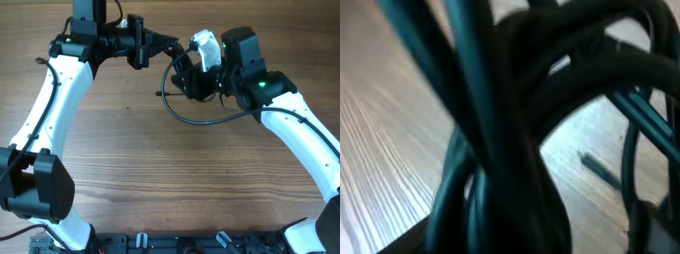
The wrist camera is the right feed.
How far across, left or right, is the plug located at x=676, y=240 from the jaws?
0.028 m to the right
